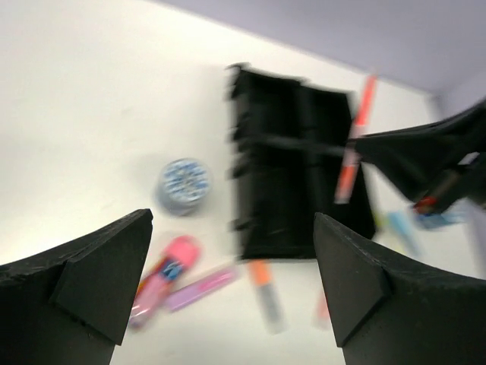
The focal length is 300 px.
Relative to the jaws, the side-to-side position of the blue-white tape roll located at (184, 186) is 7.3cm left.
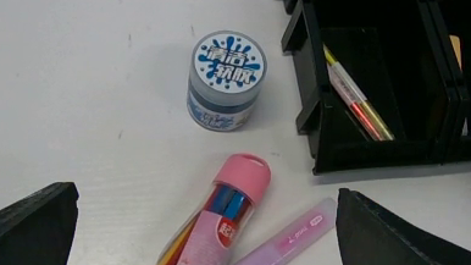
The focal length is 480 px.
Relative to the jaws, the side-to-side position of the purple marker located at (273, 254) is 4.7cm right.
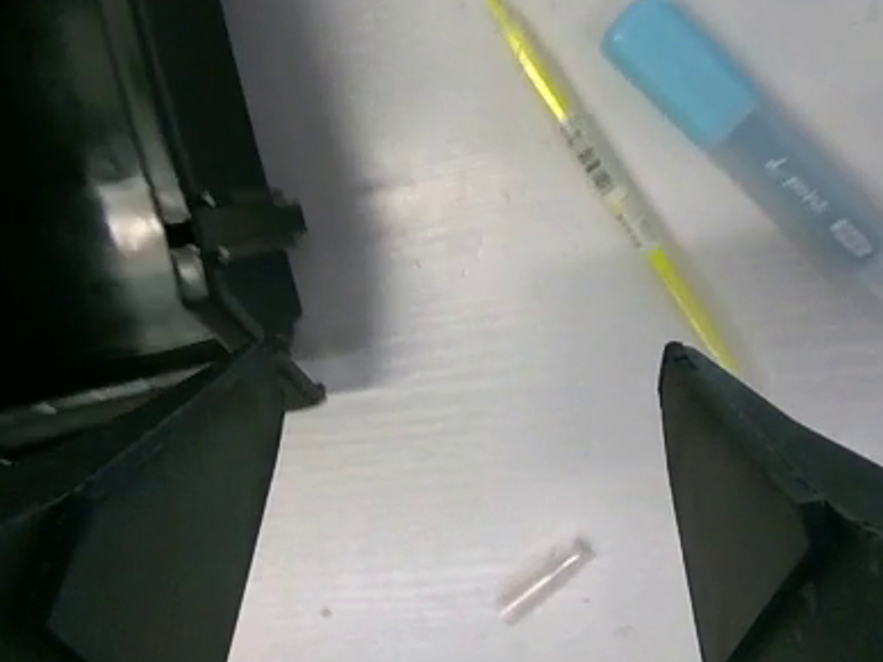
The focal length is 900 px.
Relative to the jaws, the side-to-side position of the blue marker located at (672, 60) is 5.3cm right.
